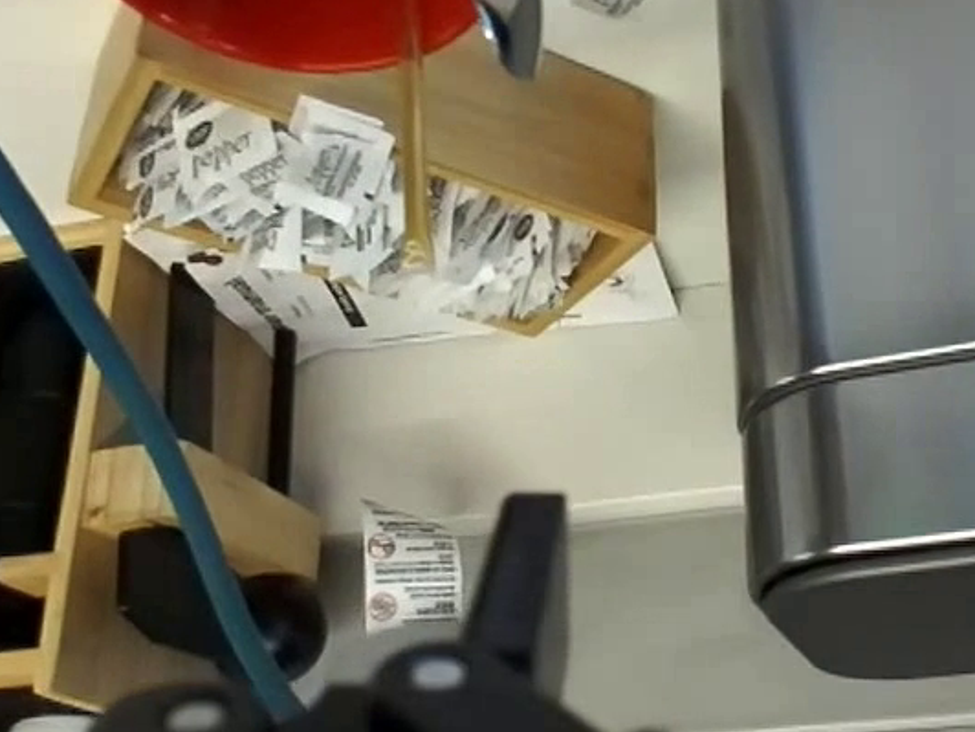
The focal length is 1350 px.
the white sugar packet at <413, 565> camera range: 55 centimeters.
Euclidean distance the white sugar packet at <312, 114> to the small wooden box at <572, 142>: 9 centimeters.
